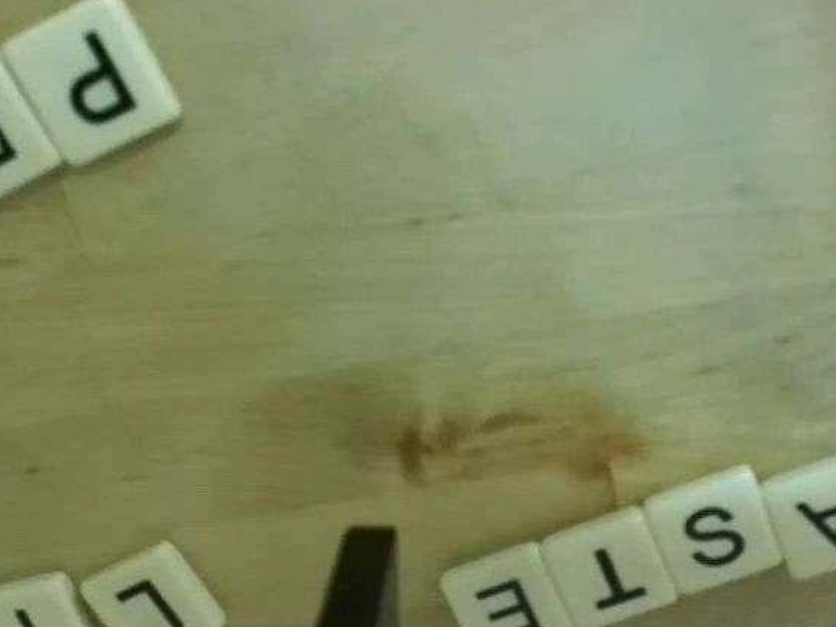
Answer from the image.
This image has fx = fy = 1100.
distance the partly hidden tile near (832, 509) and the square white letter tile near (705, 514)
(in mm)
Answer:
Looks like 20 mm.
Does the square white letter tile near (705, 514) have a width larger than 37 mm?
Answer:
No
